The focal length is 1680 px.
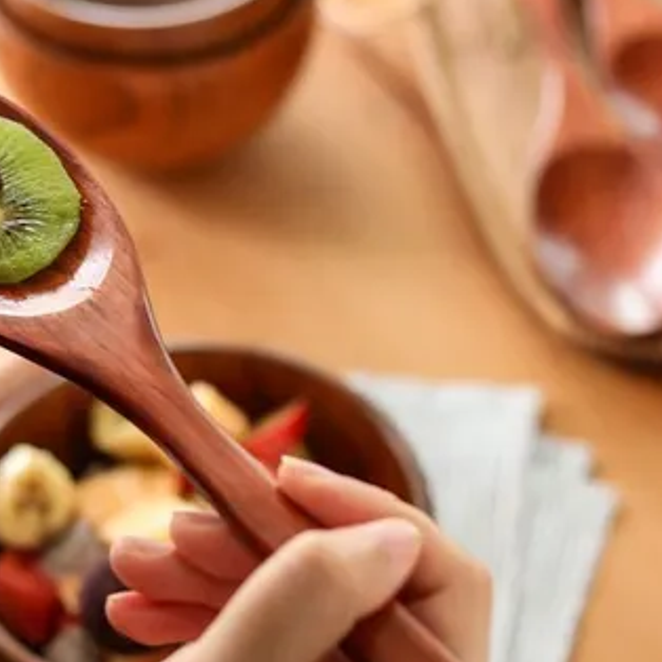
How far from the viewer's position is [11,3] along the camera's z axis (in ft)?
2.03

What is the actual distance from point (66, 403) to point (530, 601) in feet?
0.53

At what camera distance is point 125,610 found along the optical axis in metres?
0.43

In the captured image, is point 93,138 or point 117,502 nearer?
point 117,502

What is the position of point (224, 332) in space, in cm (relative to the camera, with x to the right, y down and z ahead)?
(-4, 0, 62)

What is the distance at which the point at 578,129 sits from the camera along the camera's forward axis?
652 millimetres

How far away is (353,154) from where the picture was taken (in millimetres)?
693

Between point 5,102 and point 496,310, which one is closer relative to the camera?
point 5,102

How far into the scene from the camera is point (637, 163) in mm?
648

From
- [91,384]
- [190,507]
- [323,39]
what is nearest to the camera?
[91,384]

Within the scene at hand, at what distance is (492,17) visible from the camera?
73cm

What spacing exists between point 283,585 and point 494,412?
237 millimetres

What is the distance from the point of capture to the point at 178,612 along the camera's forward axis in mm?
432

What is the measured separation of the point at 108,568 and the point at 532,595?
0.49ft

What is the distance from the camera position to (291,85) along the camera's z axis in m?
0.66

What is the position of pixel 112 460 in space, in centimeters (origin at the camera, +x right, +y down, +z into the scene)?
(-7, 4, 54)

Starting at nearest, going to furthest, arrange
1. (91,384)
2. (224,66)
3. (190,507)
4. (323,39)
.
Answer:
1. (91,384)
2. (190,507)
3. (224,66)
4. (323,39)

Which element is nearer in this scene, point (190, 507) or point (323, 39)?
point (190, 507)

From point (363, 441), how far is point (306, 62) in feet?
0.71

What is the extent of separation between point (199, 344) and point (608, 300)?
0.17 m

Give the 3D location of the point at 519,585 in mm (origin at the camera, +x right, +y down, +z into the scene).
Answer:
(62, 83, 551)

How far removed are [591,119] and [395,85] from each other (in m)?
0.10

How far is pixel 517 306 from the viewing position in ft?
2.09
